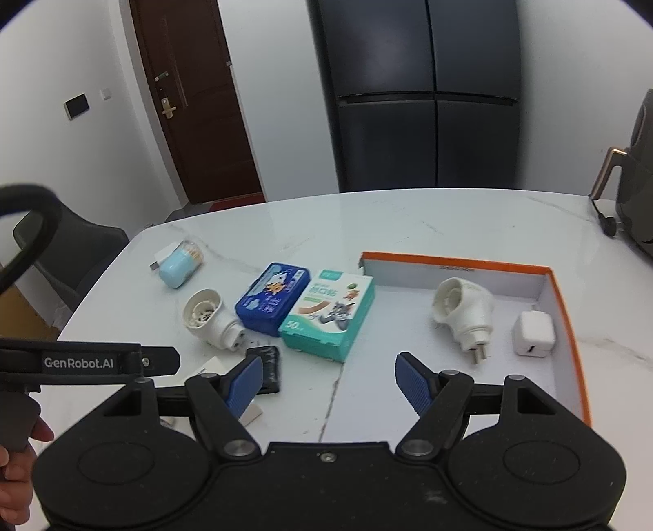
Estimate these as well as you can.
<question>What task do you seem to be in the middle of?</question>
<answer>Probably sorting small items into a tray</answer>
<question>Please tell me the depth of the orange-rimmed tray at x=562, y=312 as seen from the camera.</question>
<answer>~24.5cm</answer>
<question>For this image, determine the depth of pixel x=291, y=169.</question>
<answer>~127.7cm</answer>
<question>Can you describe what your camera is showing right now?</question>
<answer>A black gripper is held over a white table with a blue box, a green-and-white box, white plug adapters and an orange-edged white tray, with a dark door and a dark refrigerator-like cabinet in the background.</answer>
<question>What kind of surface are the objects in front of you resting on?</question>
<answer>A white marble-look tabletop</answer>
